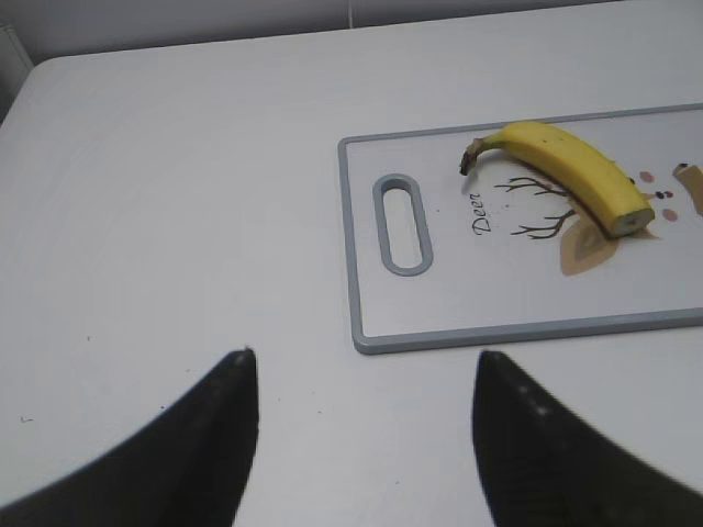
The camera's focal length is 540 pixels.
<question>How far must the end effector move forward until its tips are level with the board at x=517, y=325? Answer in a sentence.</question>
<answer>The axial distance from the jaws to the board at x=517, y=325 is 23.1 centimetres.</answer>
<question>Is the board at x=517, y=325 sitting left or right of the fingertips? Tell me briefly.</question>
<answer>The board at x=517, y=325 is positioned to the gripper's right.</answer>
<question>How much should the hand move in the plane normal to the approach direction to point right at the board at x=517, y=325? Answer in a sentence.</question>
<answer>It's 11.0 centimetres to the right and 10.9 centimetres down in the gripper's frame.</answer>
